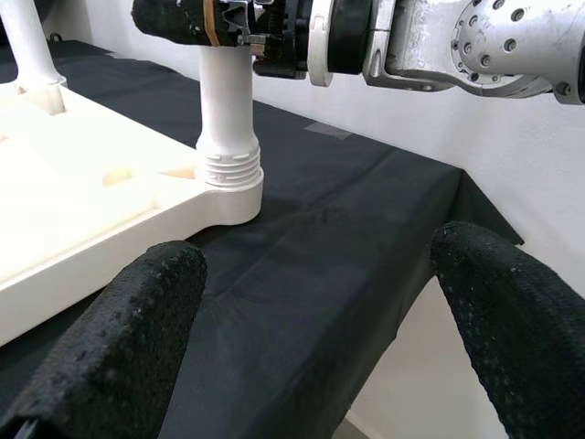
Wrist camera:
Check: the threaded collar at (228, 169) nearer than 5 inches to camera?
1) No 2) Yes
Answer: 1
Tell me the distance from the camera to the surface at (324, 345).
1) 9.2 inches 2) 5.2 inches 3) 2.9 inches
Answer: 1
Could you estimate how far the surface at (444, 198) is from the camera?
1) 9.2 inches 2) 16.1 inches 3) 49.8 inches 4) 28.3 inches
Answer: 2
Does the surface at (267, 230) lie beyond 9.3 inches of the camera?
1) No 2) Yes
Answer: 2
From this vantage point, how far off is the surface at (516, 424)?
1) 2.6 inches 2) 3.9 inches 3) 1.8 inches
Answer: 1
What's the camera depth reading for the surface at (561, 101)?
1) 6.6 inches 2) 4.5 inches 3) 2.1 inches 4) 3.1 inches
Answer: 1
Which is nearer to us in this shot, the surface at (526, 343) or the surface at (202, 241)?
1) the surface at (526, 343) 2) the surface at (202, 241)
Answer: 1
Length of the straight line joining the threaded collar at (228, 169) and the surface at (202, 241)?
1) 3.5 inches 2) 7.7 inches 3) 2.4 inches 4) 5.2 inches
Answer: 3
